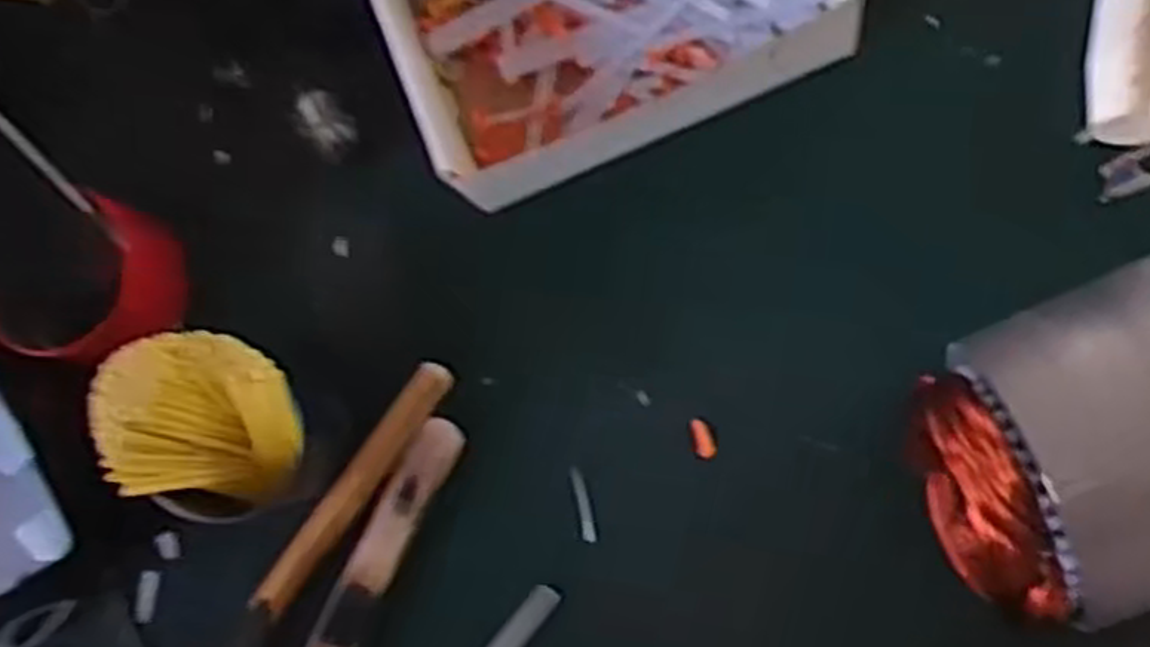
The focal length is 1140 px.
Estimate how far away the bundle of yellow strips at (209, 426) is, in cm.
63.9
